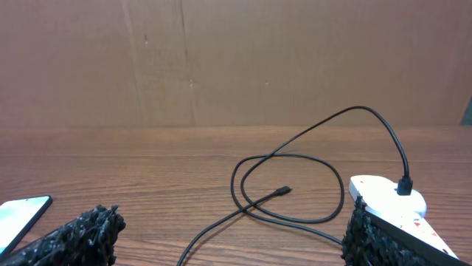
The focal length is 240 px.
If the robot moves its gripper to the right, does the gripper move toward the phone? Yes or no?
No.

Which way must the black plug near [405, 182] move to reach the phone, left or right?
Left.

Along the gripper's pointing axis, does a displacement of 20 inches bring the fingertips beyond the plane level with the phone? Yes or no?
Yes.

